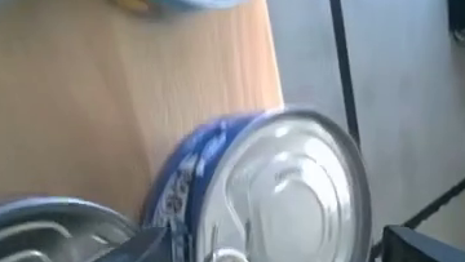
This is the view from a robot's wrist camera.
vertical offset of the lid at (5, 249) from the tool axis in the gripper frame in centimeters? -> 1.9 down
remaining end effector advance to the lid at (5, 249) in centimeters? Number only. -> 2.7
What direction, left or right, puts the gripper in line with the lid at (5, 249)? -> left
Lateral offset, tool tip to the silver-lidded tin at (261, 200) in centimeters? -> 0.4 to the left
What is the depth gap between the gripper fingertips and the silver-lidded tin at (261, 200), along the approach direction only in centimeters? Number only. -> 3.1
